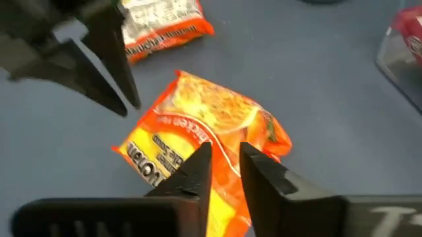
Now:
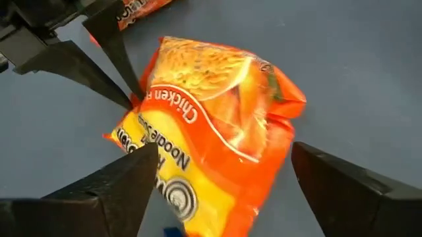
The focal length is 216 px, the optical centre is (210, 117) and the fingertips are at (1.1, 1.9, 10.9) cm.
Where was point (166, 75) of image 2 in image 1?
[186, 107]
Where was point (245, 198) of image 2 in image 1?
[243, 212]
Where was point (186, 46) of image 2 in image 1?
[203, 85]
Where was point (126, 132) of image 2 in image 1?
[140, 149]
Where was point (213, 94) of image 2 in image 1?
[226, 130]
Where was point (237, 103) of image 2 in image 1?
[243, 139]
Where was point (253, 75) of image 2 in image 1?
[257, 120]
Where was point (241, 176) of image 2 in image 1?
[241, 194]
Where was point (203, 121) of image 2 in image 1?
[217, 149]
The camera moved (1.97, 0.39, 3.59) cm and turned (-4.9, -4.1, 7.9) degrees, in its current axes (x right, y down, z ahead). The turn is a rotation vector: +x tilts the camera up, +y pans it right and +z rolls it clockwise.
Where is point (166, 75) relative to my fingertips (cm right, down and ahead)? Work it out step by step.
Same point in image 1: (186, 107)
Lens distortion: small
Without the rotation = (186, 107) rotated by (4.9, 4.1, -7.9) degrees = (199, 91)
Shift in x = 199 - 166 = 33 px
Pixels from centre = 199 - 210 = -11 px
Depth = (focal length * move right - pixels from centre * move ahead) / shift = (216 * 1.97 - (-11) * 3.59) / 33 = (425.52 - (-39.49)) / 33 = 465.01 / 33 = 14.1 cm
Right of the camera = (x - centre x) * depth / focal length = (166 - 210) * 14.1 / 216 = -2.9 cm
Down from the camera = (y - centre y) * depth / focal length = (75 - 117) * 14.1 / 216 = -2.7 cm
From the fingertips = (right, down, depth) - fingertips = (-2.9, -2.7, 14.1) - (1.1, 1.9, 10.9) = (-4.0, -4.6, 3.2) cm
If I closed now, would that point be between the fingertips? no
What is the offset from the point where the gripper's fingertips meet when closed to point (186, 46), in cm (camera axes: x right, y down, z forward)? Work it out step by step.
Same point in image 1: (203, 85)
Lens distortion: small
Without the rotation = (203, 85) rotated by (4.9, 4.1, -7.9) degrees = (213, 66)
Shift in x = 213 - 186 = 27 px
Pixels from centre = 213 - 210 = 3 px
Depth = (focal length * move right - pixels from centre * move ahead) / shift = (216 * 1.97 - 3 * 3.59) / 27 = (425.52 - 10.77) / 27 = 414.75 / 27 = 15.4 cm
Right of the camera = (x - centre x) * depth / focal length = (186 - 210) * 15.4 / 216 = -1.7 cm
Down from the camera = (y - centre y) * depth / focal length = (46 - 117) * 15.4 / 216 = -5.1 cm
From the fingertips = (right, down, depth) - fingertips = (-1.7, -5.1, 15.4) - (1.1, 1.9, 10.9) = (-2.8, -7.0, 4.5) cm
If I closed now, would that point be between the fingertips? no
